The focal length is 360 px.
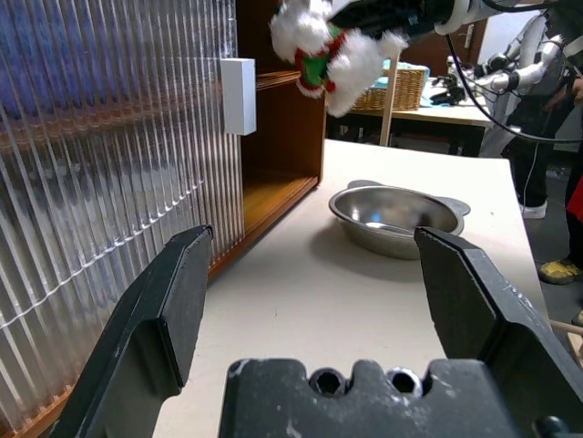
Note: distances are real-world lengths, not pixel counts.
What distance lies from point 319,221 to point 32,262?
321 millimetres

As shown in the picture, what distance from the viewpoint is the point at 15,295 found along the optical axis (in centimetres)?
17.6

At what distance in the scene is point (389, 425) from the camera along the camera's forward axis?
0.172ft

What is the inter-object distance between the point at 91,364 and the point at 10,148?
0.150 m

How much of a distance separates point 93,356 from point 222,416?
0.028 meters

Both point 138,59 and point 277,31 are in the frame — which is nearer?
point 138,59

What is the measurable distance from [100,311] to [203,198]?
0.119 metres

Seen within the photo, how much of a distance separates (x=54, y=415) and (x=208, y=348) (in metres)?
0.097

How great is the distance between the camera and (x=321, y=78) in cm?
36.6

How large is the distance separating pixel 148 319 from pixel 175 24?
236mm

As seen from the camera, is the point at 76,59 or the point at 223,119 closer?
the point at 76,59

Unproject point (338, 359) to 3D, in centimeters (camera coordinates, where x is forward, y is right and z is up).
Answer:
(25.3, 3.4, -10.0)

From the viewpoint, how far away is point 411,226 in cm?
43.5

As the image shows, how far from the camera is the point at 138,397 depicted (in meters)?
0.067

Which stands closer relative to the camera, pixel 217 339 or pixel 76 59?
pixel 76 59

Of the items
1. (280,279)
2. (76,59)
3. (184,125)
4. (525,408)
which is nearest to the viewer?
(525,408)

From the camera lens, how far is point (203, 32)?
0.871 feet

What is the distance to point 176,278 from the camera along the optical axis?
7.7cm

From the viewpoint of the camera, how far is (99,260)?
219 mm

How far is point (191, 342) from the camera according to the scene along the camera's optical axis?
0.276 feet

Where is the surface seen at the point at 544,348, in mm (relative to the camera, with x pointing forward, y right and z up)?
(63, 46, -23)

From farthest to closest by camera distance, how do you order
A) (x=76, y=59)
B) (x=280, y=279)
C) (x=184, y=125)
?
(x=280, y=279)
(x=184, y=125)
(x=76, y=59)

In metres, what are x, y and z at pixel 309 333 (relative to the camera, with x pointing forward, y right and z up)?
(0.277, 0.015, -0.089)
